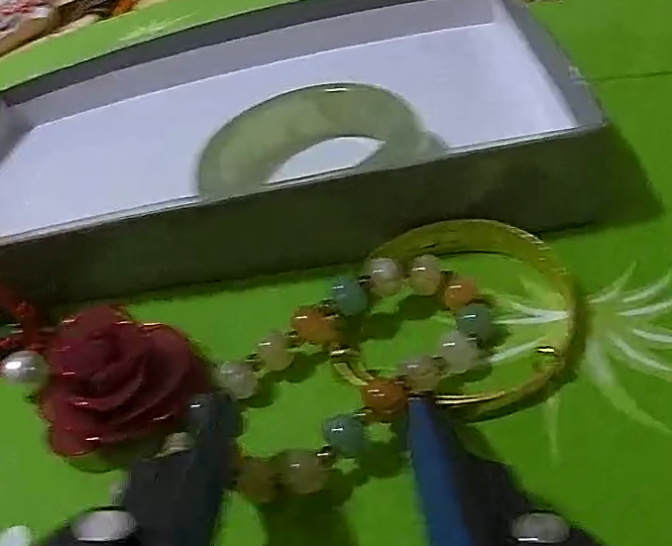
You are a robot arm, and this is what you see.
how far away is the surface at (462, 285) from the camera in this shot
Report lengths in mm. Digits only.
156
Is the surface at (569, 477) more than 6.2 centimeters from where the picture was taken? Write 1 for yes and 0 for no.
1
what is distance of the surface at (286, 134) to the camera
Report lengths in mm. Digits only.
223
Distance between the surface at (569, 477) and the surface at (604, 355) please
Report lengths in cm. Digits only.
3.3
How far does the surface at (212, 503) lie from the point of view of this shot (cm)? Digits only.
8.3
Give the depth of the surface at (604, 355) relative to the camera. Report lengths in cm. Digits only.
13.4
